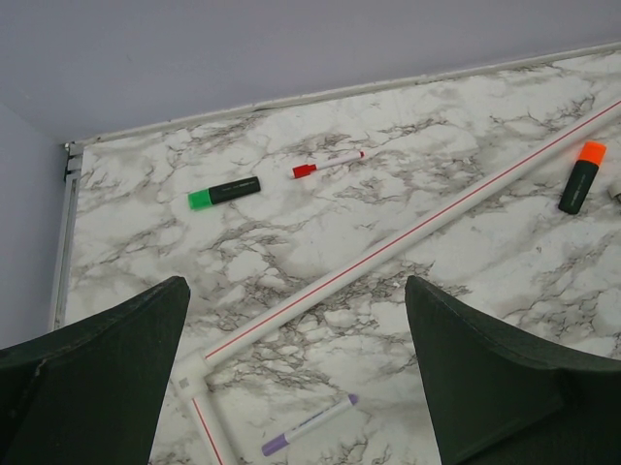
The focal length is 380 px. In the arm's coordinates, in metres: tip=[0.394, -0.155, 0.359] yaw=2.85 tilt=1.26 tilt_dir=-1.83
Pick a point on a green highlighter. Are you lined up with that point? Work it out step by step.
Green highlighter: at (225, 193)
Going straight down, the gripper lands at: (336, 356)
Error right in the image ~ -0.153 m
Error up in the image ~ 0.224 m
Image right, in the arm's axes = (cos(yaw), sin(yaw)) = (cos(2.85), sin(2.85)) = (-0.958, 0.287)
Image up, in the arm's axes = (-sin(yaw), cos(yaw)) = (-0.287, -0.958)
Move = error right * image right + error up * image up = -0.153 * (-0.958, 0.287) + 0.224 * (-0.287, -0.958) = (0.082, -0.259) m
New position = tip + move = (0.394, -0.155) + (0.082, -0.259) = (0.476, -0.414) m
Distance to move = sqrt(0.082**2 + (-0.259)**2) = 0.272 m
Lined up (within 0.02 m)? 0.272 >= 0.02, so no
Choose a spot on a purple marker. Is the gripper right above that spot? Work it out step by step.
Purple marker: at (281, 441)
Going straight down, the gripper lands at: (336, 356)
Error right in the image ~ -0.064 m
Error up in the image ~ -0.093 m
Image right, in the arm's axes = (cos(yaw), sin(yaw)) = (cos(2.85), sin(2.85)) = (-0.958, 0.287)
Image up, in the arm's axes = (-sin(yaw), cos(yaw)) = (-0.287, -0.958)
Move = error right * image right + error up * image up = -0.064 * (-0.958, 0.287) + (-0.093) * (-0.287, -0.958) = (0.088, 0.071) m
New position = tip + move = (0.394, -0.155) + (0.088, 0.071) = (0.482, -0.084) m
Distance to move = sqrt(0.088**2 + 0.071**2) = 0.113 m
Lined up (within 0.02 m)? 0.113 >= 0.02, so no
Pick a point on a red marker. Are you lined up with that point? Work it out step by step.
Red marker: at (303, 170)
Going straight down, the gripper lands at: (336, 356)
Error right in the image ~ -0.041 m
Error up in the image ~ 0.256 m
Image right, in the arm's axes = (cos(yaw), sin(yaw)) = (cos(2.85), sin(2.85)) = (-0.958, 0.287)
Image up, in the arm's axes = (-sin(yaw), cos(yaw)) = (-0.287, -0.958)
Move = error right * image right + error up * image up = -0.041 * (-0.958, 0.287) + 0.256 * (-0.287, -0.958) = (-0.034, -0.257) m
New position = tip + move = (0.394, -0.155) + (-0.034, -0.257) = (0.360, -0.412) m
Distance to move = sqrt((-0.034)**2 + (-0.257)**2) = 0.259 m
Lined up (within 0.02 m)? 0.259 >= 0.02, so no
